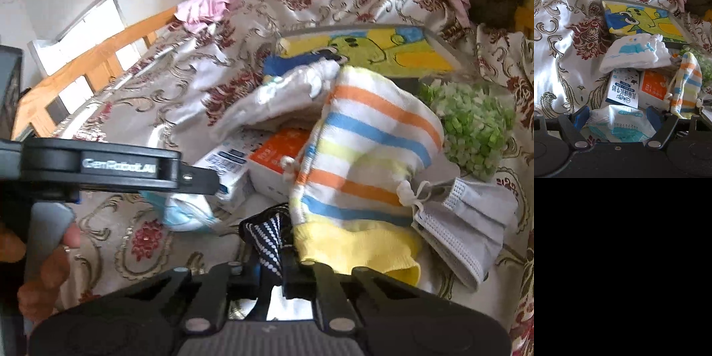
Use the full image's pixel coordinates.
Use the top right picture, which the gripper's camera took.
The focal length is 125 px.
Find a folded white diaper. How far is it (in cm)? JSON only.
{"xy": [633, 53], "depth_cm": 20.4}
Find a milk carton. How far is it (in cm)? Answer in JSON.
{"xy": [623, 90], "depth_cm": 20.3}
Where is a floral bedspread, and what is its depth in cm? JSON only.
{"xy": [538, 43], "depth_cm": 17.7}
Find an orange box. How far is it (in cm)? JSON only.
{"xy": [653, 88], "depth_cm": 21.3}
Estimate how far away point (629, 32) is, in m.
0.376
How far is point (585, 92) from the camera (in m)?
0.206
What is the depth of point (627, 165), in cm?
4.6
